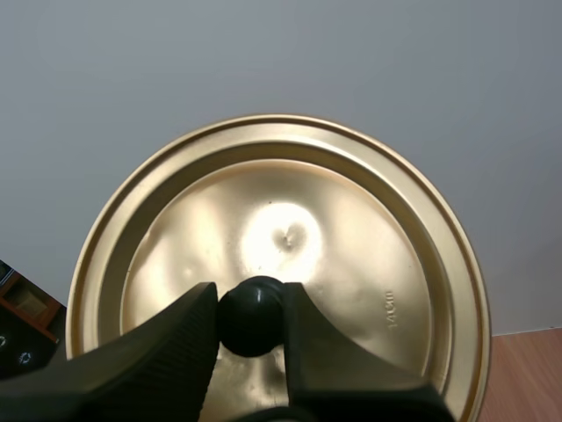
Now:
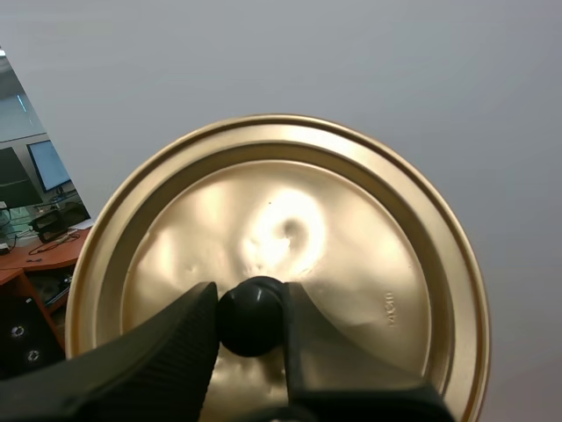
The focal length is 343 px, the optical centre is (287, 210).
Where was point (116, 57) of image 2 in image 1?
out of view
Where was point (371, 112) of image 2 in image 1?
out of view
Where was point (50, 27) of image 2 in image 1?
out of view
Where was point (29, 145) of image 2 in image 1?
out of view
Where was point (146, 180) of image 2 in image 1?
moved
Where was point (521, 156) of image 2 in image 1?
out of view
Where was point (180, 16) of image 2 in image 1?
out of view
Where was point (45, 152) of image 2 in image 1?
out of view
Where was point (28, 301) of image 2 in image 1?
out of view
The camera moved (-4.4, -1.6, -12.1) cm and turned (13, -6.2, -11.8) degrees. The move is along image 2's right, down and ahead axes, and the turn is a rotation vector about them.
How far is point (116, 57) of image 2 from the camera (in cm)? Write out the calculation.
Same point in image 1: out of view, so can't triangulate
Depth ≈ 37.2 cm
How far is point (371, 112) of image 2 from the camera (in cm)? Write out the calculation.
Same point in image 1: out of view, so can't triangulate
Depth ≈ 33.7 cm
